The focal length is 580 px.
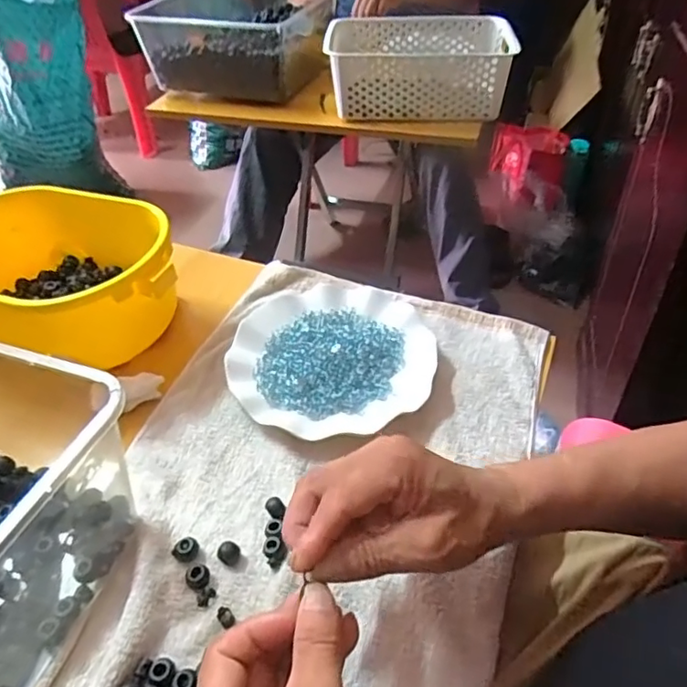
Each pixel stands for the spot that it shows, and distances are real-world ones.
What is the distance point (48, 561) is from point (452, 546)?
274 mm

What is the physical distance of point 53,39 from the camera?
1.396 meters

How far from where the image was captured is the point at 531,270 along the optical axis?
1.404 m

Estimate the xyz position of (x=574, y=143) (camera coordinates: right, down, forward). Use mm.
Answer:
(618, -533, 1493)

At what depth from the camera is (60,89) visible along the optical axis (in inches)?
57.16

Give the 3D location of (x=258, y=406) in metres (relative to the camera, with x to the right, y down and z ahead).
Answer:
(-0.070, 0.052, 0.485)

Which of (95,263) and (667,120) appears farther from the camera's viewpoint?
(667,120)

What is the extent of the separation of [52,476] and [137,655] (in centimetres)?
13.5

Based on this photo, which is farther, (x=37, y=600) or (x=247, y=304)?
(x=247, y=304)

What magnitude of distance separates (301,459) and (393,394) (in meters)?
0.096

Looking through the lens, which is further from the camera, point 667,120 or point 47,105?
point 47,105

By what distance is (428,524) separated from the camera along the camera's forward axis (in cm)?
31.0

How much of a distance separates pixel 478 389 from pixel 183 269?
0.370 m

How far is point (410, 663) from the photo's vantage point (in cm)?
35.8

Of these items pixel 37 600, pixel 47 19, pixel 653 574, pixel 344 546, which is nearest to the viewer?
pixel 344 546

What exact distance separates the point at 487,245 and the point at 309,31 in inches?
26.42

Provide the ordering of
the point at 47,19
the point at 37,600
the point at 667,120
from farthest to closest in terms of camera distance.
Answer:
the point at 47,19 > the point at 667,120 > the point at 37,600

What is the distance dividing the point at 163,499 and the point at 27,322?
17.7 cm

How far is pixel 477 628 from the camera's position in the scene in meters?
0.367

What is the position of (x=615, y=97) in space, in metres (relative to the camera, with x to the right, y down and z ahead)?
(0.685, -0.619, 1.395)

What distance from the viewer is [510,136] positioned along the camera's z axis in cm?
158.2

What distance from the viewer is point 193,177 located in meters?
1.998

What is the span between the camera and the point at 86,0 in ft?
5.493
